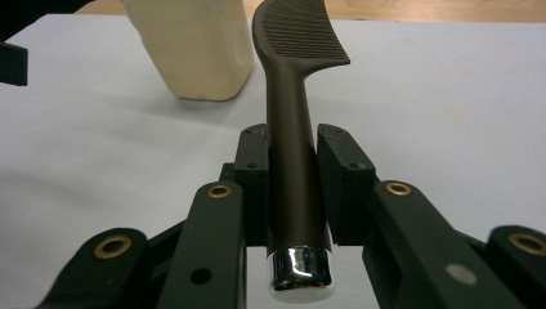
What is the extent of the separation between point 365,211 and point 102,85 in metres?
0.37

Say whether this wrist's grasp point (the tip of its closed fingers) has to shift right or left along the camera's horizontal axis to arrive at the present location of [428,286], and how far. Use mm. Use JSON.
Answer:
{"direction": "right", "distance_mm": 17}

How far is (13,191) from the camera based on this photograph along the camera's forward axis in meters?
0.26

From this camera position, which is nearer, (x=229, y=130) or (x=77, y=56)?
(x=229, y=130)

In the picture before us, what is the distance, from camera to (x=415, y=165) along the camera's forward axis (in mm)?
215

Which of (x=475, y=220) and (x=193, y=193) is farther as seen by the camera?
(x=193, y=193)

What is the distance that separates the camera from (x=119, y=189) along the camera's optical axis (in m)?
0.24

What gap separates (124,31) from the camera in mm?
433

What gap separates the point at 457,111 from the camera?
0.24m

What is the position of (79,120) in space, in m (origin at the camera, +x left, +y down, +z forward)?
(0.214, -0.038, 0.308)

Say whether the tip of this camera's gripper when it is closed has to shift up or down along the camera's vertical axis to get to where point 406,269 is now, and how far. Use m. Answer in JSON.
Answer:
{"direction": "down", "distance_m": 0.016}

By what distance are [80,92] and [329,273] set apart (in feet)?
1.26

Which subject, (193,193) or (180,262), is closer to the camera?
(180,262)

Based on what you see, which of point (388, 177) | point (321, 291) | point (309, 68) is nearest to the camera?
point (321, 291)

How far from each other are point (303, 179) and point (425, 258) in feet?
0.14

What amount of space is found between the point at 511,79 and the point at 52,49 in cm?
59.6

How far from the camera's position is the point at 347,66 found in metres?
0.30

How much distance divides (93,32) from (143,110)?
0.25 m

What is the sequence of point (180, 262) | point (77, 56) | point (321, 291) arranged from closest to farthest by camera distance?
point (180, 262) < point (321, 291) < point (77, 56)

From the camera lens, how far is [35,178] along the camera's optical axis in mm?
263

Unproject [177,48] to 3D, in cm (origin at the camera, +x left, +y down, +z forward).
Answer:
(8.2, -9.1, 24.0)

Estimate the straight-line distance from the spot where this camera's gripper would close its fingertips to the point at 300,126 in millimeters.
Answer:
20

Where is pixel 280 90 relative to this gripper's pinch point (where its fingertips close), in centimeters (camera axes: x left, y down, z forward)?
(0.6, -3.2, 0.2)

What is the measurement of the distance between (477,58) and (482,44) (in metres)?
0.03

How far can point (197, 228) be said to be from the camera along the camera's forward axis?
2.29 inches

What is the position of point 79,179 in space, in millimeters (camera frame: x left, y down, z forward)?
(176, 23, 254)

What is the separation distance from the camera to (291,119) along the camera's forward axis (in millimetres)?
101
